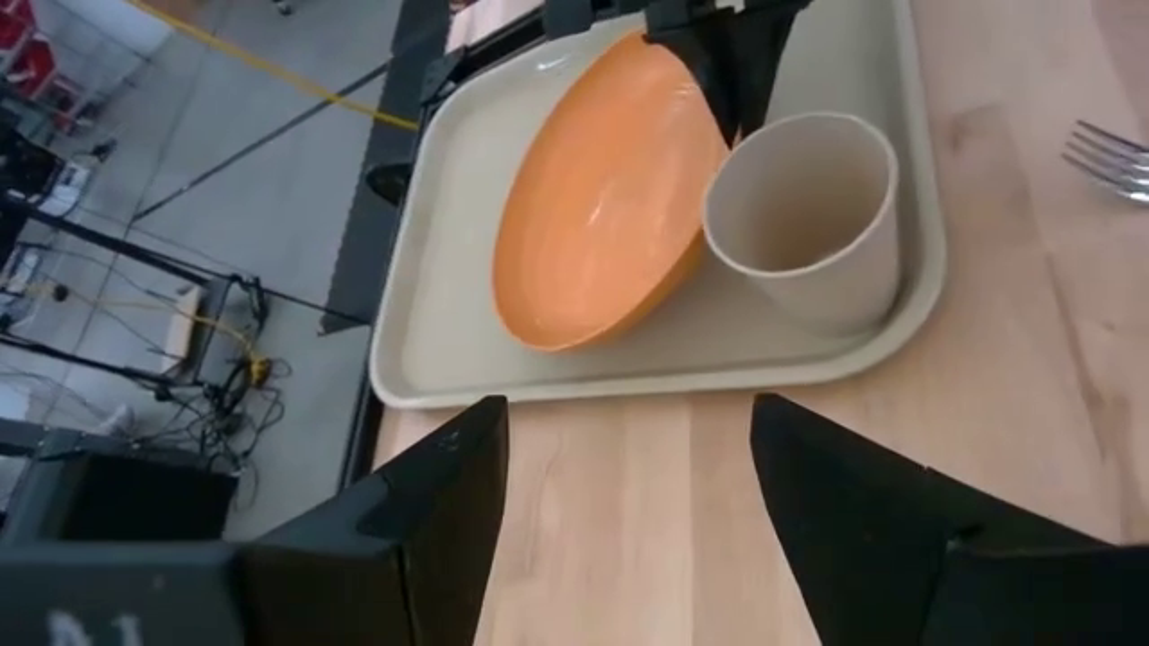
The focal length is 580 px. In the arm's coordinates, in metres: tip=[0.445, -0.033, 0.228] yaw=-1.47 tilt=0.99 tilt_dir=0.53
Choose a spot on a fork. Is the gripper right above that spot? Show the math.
Fork: pixel (1110, 158)
Spot straight below the gripper: (858, 568)
Gap right in the image ≈ 0.156 m
Gap up in the image ≈ 0.170 m
Image right, in the arm's axes = (cos(yaw), sin(yaw)) = (cos(-1.47), sin(-1.47)) = (0.101, -0.995)
Image up, in the arm's axes = (-sin(yaw), cos(yaw)) = (0.995, 0.101)
Move = gap right × image right + gap up × image up = 0.156 × (0.101, -0.995) + 0.170 × (0.995, 0.101) = (0.185, -0.138) m
New position = tip + move = (0.445, -0.033) + (0.185, -0.138) = (0.630, -0.171) m
Distance to move = √(0.185² + (-0.138)²) = 0.231 m
Lined up (within 0.02 m)? 0.231 ≥ 0.02, so no
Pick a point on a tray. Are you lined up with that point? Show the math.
Tray: pixel (715, 341)
Spot straight below the gripper: (858, 568)
Gap right in the image ≈ -0.052 m
Gap up in the image ≈ 0.134 m
Image right, in the arm's axes = (cos(yaw), sin(yaw)) = (cos(-1.47), sin(-1.47)) = (0.101, -0.995)
Image up, in the arm's axes = (-sin(yaw), cos(yaw)) = (0.995, 0.101)
Move = gap right × image right + gap up × image up = -0.052 × (0.101, -0.995) + 0.134 × (0.995, 0.101) = (0.128, 0.065) m
New position = tip + move = (0.445, -0.033) + (0.128, 0.065) = (0.573, 0.032) m
Distance to move = √(0.128² + 0.065²) = 0.144 m
Lined up (within 0.02 m)? 0.144 ≥ 0.02, so no
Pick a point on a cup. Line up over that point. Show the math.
Cup: pixel (799, 218)
Spot straight below the gripper: (858, 568)
Gap right in the image ≈ 0.019 m (measured in the arm's xy plane; from this camera angle, the point appears left of the landing spot)
Gap up in the image ≈ 0.164 m
Image right, in the arm's axes = (cos(yaw), sin(yaw)) = (cos(-1.47), sin(-1.47)) = (0.101, -0.995)
Image up, in the arm's axes = (-sin(yaw), cos(yaw)) = (0.995, 0.101)
Move = gap right × image right + gap up × image up = 0.019 × (0.101, -0.995) + 0.164 × (0.995, 0.101) = (0.165, -0.002) m
New position = tip + move = (0.445, -0.033) + (0.165, -0.002) = (0.610, -0.035) m
Distance to move = √(0.165² + (-0.002)²) = 0.165 m
Lined up before the move (within 0.02 m)? 0.165 ≥ 0.02, so no
